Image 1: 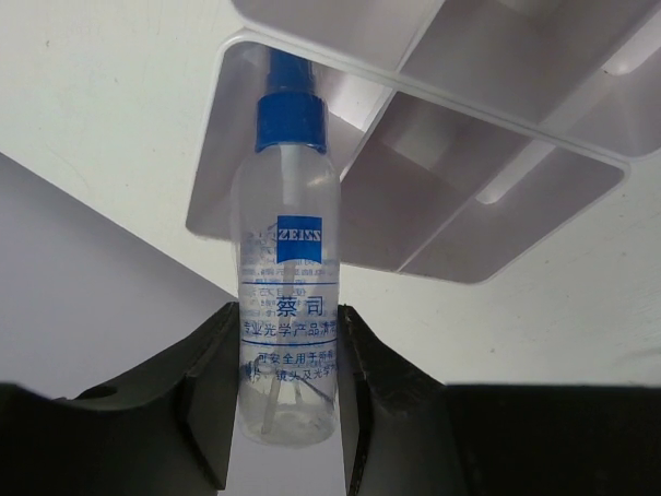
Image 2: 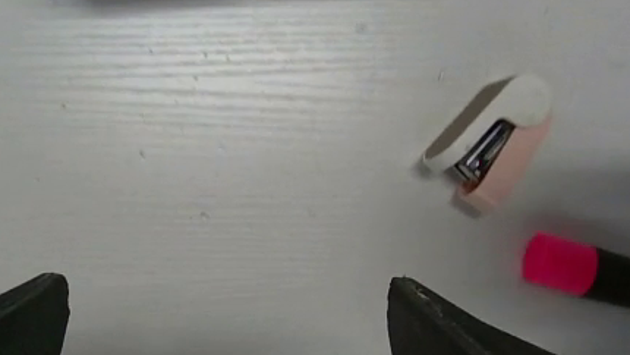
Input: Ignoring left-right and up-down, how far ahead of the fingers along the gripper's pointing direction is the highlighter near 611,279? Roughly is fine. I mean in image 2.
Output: Around 3 inches to go.
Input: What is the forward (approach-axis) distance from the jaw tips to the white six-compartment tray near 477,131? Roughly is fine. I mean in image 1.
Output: 5 inches from the fingertips.
